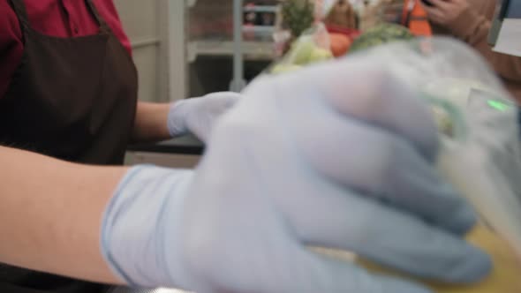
How far does the camera sit from the blue latex glove @ [200, 114]?
1: 99.1 centimeters
2: 205.9 centimeters
Answer: 1
What distance is there between the blue latex glove @ [200, 114] and point [411, 218]?
1: 78.5 centimeters
2: 126.2 centimeters
3: 48.8 centimeters
Answer: 3
Who's closer to the camera, point [332, 219] or point [79, 17]?
1: point [79, 17]
2: point [332, 219]
Answer: 2
